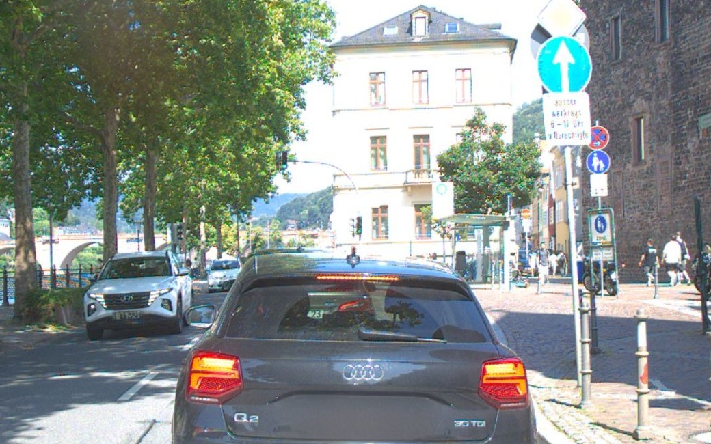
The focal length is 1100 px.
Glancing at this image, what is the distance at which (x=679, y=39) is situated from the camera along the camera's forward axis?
45496mm

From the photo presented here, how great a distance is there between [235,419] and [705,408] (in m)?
5.53

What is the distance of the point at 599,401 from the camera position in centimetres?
955

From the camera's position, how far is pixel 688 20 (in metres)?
44.9

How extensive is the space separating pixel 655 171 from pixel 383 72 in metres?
25.5

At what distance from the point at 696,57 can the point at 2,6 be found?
98.8ft

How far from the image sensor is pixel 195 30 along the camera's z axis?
33975mm

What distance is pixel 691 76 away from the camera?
44.4 metres

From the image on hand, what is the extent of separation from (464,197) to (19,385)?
31053 millimetres

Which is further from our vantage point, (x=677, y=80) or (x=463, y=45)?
(x=463, y=45)

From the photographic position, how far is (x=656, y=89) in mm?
47688

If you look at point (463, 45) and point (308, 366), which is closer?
point (308, 366)

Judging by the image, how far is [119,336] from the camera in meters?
22.2

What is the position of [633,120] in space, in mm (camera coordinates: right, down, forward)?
(12385, -4318, 49809)

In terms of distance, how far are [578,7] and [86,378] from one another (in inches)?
299

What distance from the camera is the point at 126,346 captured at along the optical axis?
1901 centimetres

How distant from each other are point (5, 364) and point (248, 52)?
17.7m

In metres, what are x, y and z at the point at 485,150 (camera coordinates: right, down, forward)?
(5.09, -2.65, 43.42)

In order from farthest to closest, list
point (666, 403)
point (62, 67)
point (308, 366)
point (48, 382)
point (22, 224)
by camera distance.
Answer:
point (62, 67) > point (22, 224) > point (48, 382) > point (666, 403) > point (308, 366)

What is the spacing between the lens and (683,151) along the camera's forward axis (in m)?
45.0

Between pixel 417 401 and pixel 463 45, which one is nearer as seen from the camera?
pixel 417 401

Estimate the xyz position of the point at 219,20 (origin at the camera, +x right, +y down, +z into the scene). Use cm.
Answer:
(-350, -492, 2844)

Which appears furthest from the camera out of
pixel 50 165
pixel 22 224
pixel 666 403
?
pixel 50 165
